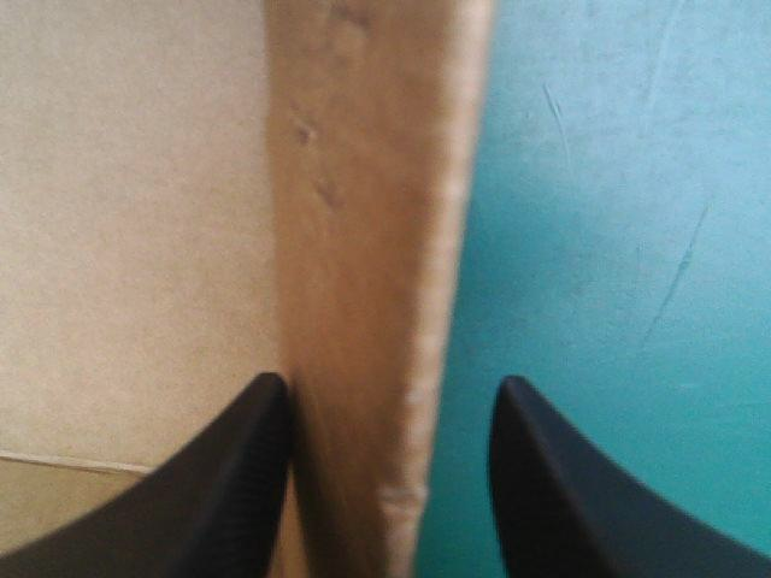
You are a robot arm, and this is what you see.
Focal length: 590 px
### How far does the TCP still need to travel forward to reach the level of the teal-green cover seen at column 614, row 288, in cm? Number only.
4.1

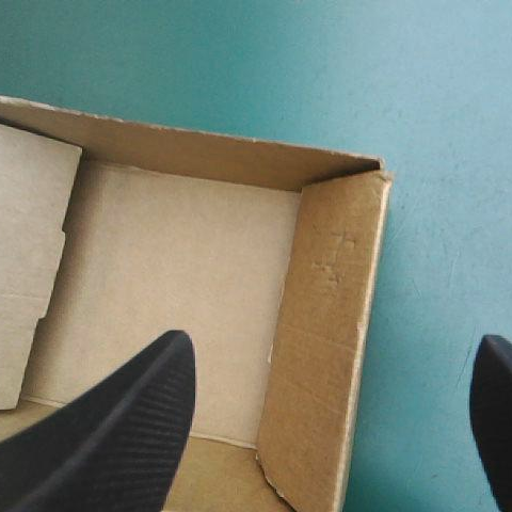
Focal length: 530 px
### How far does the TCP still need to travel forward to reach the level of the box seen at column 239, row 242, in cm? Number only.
24.1

